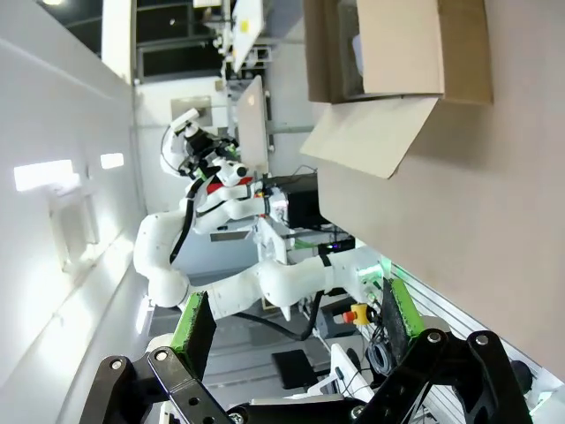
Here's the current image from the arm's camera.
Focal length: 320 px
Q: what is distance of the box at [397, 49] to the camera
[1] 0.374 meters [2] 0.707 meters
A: [1]
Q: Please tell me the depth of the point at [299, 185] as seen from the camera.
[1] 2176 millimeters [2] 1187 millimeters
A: [1]
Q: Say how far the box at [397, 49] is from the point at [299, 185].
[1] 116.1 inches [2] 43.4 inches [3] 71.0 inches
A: [3]
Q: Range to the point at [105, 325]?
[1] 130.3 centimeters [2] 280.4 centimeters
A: [2]
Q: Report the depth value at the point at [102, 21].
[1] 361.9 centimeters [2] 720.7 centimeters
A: [1]
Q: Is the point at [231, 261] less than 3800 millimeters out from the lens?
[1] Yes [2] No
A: [2]
